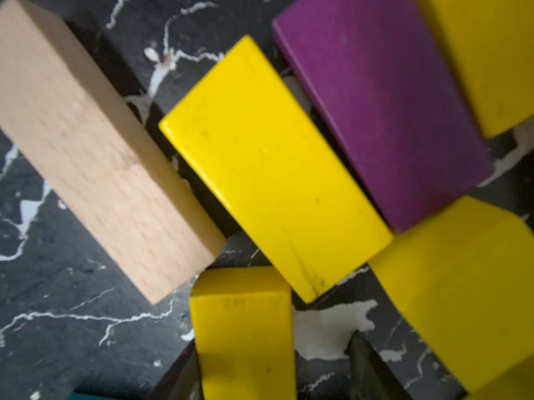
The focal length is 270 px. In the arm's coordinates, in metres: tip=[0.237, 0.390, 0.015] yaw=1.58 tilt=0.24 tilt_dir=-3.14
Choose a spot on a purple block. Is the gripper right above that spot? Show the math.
Purple block: at (352, 34)
Going straight down, the gripper lands at: (280, 351)
Gap right in the image ≈ 0.016 m
Gap up in the image ≈ 0.091 m
Image right, in the arm's axes = (cos(yaw), sin(yaw)) = (cos(1.58), sin(1.58)) = (-0.009, 1.000)
Image up, in the arm's axes = (-sin(yaw), cos(yaw)) = (-1.000, -0.009)
Move = gap right · image right + gap up · image up = 0.016 · (-0.009, 1.000) + 0.091 · (-1.000, -0.009) = (-0.091, 0.015) m
New position = tip + move = (0.237, 0.390) + (-0.091, 0.015) = (0.146, 0.405) m
Distance to move = √((-0.091)² + 0.015²) = 0.092 m
Lined up (within 0.02 m)? 0.092 ≥ 0.02, so no
